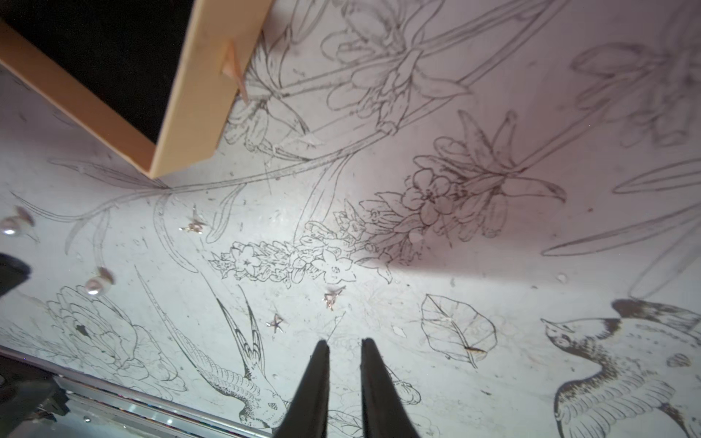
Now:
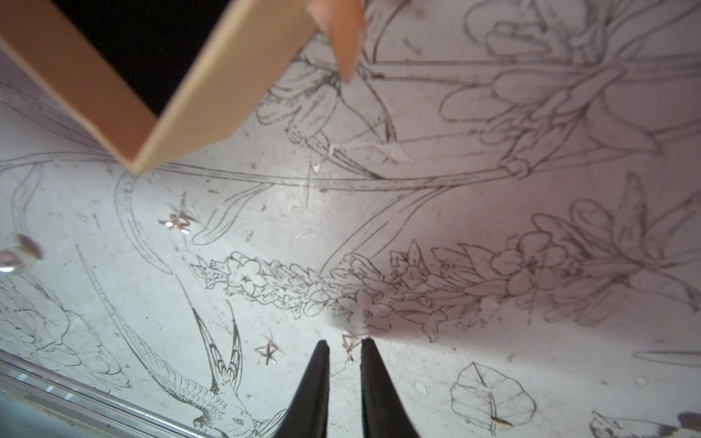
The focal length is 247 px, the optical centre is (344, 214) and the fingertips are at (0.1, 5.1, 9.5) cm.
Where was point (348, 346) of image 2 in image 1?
[331, 302]
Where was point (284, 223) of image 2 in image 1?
[260, 210]
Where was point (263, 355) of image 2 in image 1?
[272, 326]
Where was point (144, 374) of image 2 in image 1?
[195, 373]
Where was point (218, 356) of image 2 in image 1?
[243, 339]
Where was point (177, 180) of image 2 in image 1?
[189, 197]
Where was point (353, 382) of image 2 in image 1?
[347, 339]
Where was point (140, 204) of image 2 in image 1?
[169, 221]
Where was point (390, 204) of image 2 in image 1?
[321, 176]
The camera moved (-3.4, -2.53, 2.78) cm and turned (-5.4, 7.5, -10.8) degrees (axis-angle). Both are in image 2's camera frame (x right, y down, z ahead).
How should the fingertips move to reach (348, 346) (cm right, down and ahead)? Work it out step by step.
Same point in image 1: (331, 302)
Lens distortion: small
Corrected for the turn = (331, 302) rotated by (5.4, -7.5, 10.8) degrees = (285, 271)
Disparity in y = 271 − 346 = -75 px
Pixels from centre = 271 − 214 = 57 px
Depth = (focal length × move down − pixels from centre × move ahead) / disparity = (247 × (-2.53) − 57 × 2.78) / (-75) = (-624.91 − 158.46) / (-75) = -783.37 / (-75) = 10.4 cm
Right of the camera ≈ 0.2 cm
Down from the camera ≈ 5.2 cm
From the fingertips = (right, down, depth) − fingertips = (0.2, 5.2, 10.4) − (0.1, 5.1, 9.5) = (0.1, 0.1, 0.9) cm
Between the fingers? maybe
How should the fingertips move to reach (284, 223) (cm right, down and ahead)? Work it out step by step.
Same point in image 1: (260, 210)
Lens distortion: small
Corrected for the turn = (260, 210) rotated by (5.4, -7.5, 10.8) degrees = (226, 166)
Disparity in x = 226 − 284 = -58 px
Pixels from centre = 226 − 344 = -118 px
Depth = (focal length × move right − pixels from centre × move ahead) / disparity = (247 × (-3.4) − (-118) × 2.78) / (-58) = (-839.8 − (-328.04)) / (-58) = -511.76 / (-58) = 8.8 cm
Right of the camera = (x − centre x) × depth / focal length = (284 − 344) × 8.8 / 247 = -2.1 cm
Down from the camera = (y − centre y) × depth / focal length = (223 − 214) × 8.8 / 247 = 0.3 cm
From the fingertips = (right, down, depth) − fingertips = (-2.1, 0.3, 8.8) − (0.1, 5.1, 9.5) = (-2.2, -4.8, -0.7) cm
Between the fingers? no
